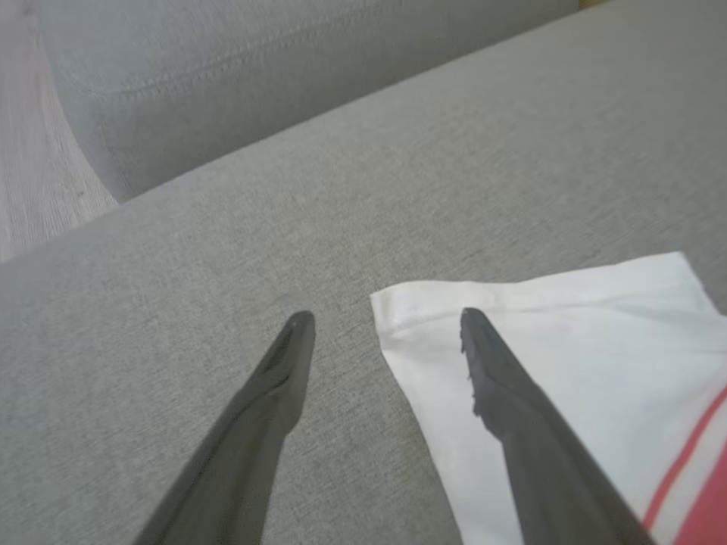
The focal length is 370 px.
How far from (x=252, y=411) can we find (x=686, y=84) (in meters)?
0.289

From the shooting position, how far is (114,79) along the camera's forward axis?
0.974 ft

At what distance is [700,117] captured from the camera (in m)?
0.192

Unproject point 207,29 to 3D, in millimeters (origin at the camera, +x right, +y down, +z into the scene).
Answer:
(-126, -197, 296)

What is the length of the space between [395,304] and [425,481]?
6.7 centimetres

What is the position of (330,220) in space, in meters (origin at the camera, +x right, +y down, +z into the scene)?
(-0.016, -0.026, 0.184)

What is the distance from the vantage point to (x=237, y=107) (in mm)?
318

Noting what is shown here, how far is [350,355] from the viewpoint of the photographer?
156 mm

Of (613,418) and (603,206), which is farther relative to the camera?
(603,206)

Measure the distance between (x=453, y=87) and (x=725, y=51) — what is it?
0.186 m

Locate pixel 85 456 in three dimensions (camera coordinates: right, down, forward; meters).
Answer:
(-0.110, 0.073, 0.150)

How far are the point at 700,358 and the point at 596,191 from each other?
0.283 feet

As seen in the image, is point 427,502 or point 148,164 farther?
point 148,164

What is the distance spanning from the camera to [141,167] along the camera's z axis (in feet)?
1.057

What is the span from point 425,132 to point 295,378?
165 millimetres

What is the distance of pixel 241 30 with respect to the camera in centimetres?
29.6

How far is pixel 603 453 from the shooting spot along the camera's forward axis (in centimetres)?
13.2

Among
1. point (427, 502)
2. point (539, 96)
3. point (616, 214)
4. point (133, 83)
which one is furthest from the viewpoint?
point (133, 83)

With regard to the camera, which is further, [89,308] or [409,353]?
[89,308]

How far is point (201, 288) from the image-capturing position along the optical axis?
0.576 feet

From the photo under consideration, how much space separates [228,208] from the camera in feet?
0.639

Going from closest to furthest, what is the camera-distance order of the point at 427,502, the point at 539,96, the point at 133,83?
the point at 427,502 → the point at 539,96 → the point at 133,83

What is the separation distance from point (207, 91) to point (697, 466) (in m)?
0.379
